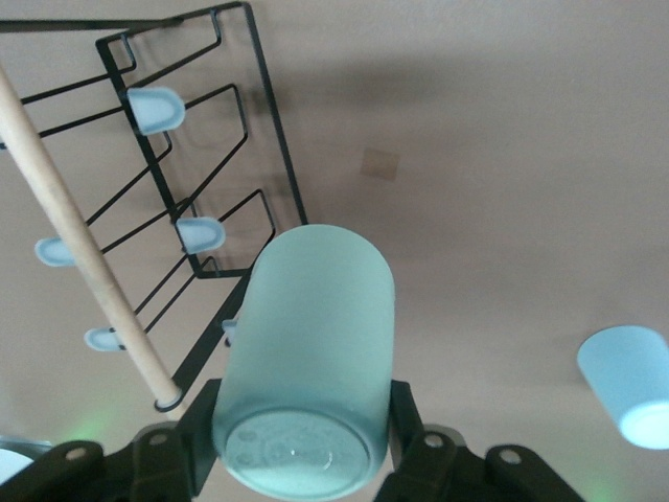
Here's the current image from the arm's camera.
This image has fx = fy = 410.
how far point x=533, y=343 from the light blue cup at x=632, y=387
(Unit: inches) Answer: 3.5in
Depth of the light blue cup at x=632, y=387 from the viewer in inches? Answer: 12.9in
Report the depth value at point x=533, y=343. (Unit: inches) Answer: 15.8in
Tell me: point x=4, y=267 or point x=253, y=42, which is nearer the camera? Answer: Point x=253, y=42
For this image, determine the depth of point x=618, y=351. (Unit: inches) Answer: 14.1in
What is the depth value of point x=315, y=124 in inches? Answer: 12.9in
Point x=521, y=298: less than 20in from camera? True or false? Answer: True
